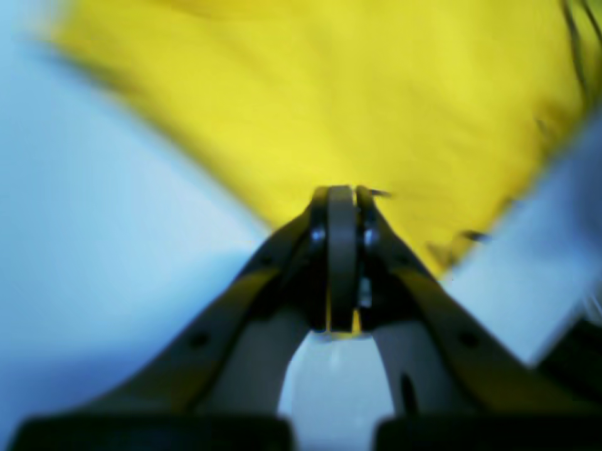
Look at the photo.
The distance from the surface at (357,392) to the smooth pale table @ (55,218) is 189 mm.
Looking through the camera, the smooth pale table @ (55,218) is about 199 mm away.
From the viewpoint of this photo, the surface at (5,286) is 207 mm away.
